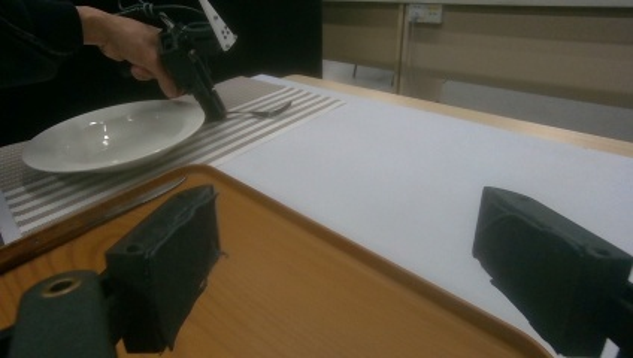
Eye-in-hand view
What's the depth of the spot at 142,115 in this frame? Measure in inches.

approximately 19.2 inches

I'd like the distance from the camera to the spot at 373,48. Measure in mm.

approximately 1493 millimetres

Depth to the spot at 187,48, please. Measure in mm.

approximately 416 millimetres

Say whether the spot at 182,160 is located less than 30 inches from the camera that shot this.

yes

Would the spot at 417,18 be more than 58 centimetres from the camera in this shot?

yes

